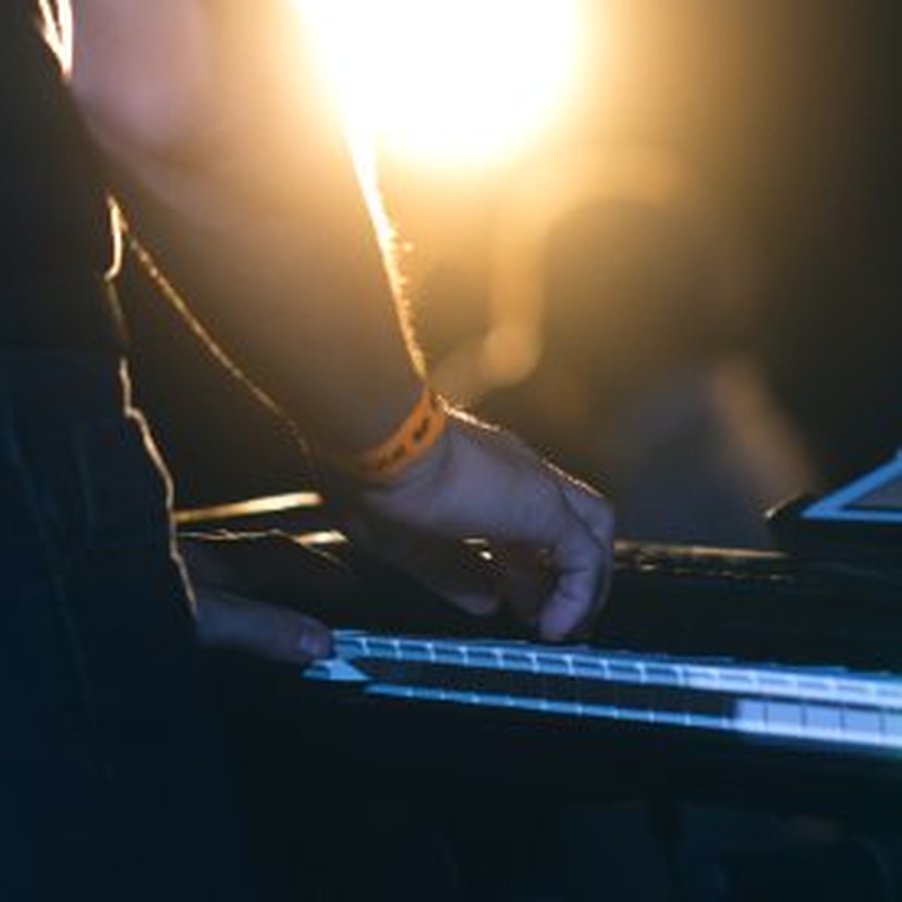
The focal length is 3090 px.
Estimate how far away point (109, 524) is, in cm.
107.1
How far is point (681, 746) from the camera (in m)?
1.197
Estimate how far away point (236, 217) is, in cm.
118.2
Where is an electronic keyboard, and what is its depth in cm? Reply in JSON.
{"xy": [812, 704], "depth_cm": 116.8}
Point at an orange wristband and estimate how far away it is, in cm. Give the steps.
Location: (400, 442)
Opposite edges: (351, 475), (442, 410)
Apparent size = sqrt((442 - 351)^2 + (475 - 410)^2) = 112 px
Actual size ≈ 4.4 cm
Distance = focal length * actual size / apparent size = 3090 * 4.4 / 112 = 121.4 cm
